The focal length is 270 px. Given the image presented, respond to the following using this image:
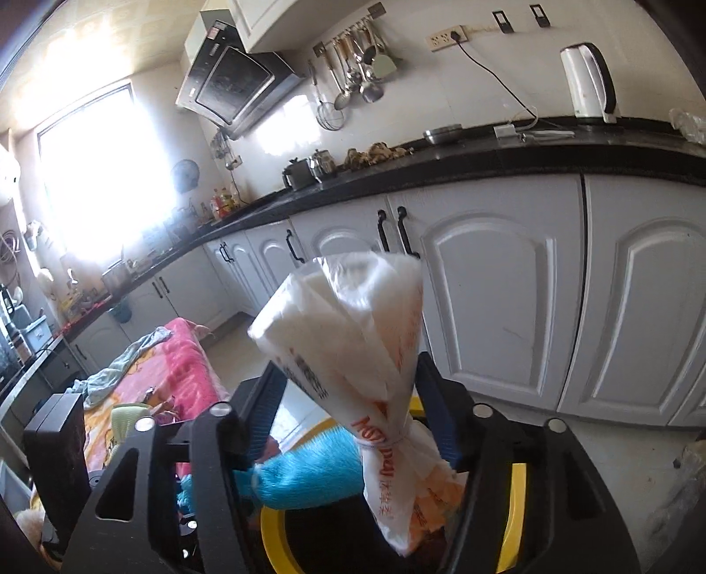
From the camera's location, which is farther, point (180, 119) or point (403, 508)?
point (180, 119)

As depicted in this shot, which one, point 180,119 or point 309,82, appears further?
point 180,119

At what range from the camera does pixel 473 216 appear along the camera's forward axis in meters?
0.438

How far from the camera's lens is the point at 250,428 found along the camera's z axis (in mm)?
72

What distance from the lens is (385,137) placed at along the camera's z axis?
102.5 centimetres

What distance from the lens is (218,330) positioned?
5.965 feet

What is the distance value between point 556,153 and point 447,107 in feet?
2.302

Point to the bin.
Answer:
(519, 495)

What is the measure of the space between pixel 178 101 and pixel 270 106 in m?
0.773

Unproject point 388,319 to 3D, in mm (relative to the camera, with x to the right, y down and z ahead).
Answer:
(13, 10, 94)

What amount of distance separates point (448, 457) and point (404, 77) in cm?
115.4

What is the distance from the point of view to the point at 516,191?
1.171ft

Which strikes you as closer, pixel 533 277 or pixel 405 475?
pixel 405 475

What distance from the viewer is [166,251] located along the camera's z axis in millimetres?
1881

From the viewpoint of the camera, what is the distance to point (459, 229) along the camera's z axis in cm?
47.4

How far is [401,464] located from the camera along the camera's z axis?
0.095m

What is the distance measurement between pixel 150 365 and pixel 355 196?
671 millimetres

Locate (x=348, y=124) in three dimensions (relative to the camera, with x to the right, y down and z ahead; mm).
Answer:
(-9, -778, 1098)
